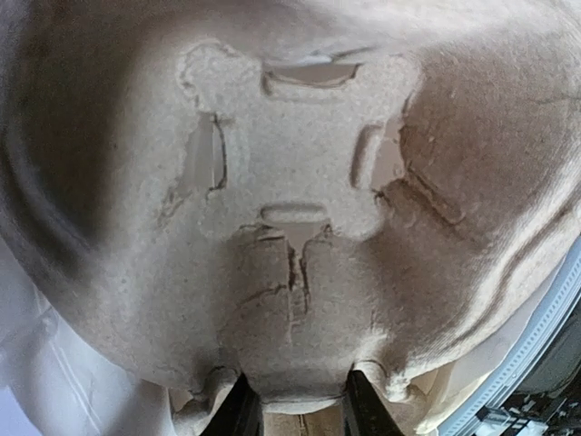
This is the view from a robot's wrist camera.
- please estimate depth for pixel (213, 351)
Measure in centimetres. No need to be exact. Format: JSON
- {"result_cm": 8}
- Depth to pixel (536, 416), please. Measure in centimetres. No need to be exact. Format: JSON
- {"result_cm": 55}
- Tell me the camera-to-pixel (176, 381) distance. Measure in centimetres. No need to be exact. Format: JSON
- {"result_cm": 8}
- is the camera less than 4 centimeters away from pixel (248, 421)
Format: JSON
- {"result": false}
